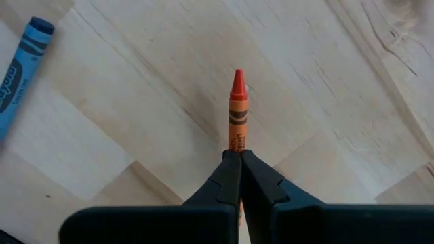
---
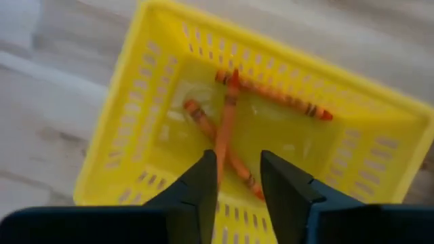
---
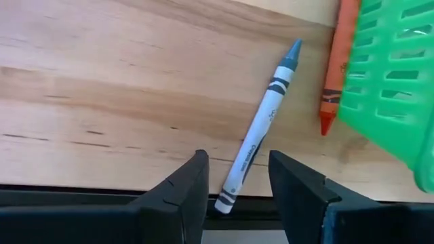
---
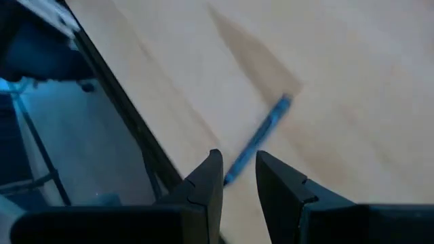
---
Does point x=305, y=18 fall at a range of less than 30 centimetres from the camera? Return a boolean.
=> true
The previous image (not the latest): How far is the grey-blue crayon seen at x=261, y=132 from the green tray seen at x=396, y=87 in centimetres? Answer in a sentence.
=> The green tray seen at x=396, y=87 lies at a distance from the grey-blue crayon seen at x=261, y=132 of about 5.6 centimetres.
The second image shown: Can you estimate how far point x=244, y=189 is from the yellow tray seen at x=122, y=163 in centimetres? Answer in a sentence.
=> The segment joining the yellow tray seen at x=122, y=163 and point x=244, y=189 has a length of 8.8 centimetres.
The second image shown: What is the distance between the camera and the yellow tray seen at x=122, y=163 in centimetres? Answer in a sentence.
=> The distance from the camera to the yellow tray seen at x=122, y=163 is 13.6 centimetres.
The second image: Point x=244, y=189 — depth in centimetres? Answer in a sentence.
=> Point x=244, y=189 appears at a camera distance of 16.4 centimetres.
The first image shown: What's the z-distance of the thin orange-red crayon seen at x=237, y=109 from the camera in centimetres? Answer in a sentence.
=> The distance from the camera to the thin orange-red crayon seen at x=237, y=109 comes out to 9.5 centimetres.
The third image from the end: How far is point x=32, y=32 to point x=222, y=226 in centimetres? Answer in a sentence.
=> The Euclidean distance from point x=32, y=32 to point x=222, y=226 measures 19.5 centimetres.
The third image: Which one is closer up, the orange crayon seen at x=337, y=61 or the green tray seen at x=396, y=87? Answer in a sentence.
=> Of the green tray seen at x=396, y=87 and the orange crayon seen at x=337, y=61, the one nearer the lens is the green tray.
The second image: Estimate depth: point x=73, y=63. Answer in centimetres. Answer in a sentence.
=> Point x=73, y=63 is at a depth of 16.4 centimetres.
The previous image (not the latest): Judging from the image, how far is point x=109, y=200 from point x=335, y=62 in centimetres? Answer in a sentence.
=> Point x=109, y=200 and point x=335, y=62 sit about 12.7 centimetres from each other.
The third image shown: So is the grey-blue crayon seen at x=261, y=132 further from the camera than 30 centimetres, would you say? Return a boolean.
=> false
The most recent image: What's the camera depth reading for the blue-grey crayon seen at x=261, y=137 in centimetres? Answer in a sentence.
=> The blue-grey crayon seen at x=261, y=137 sits 16.9 centimetres from the camera.
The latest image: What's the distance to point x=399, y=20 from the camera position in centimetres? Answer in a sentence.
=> The estimated depth of point x=399, y=20 from the camera is 13.8 centimetres.
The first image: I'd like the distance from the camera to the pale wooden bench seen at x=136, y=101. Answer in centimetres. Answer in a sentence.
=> Looking through the camera, the pale wooden bench seen at x=136, y=101 is about 11.0 centimetres away.
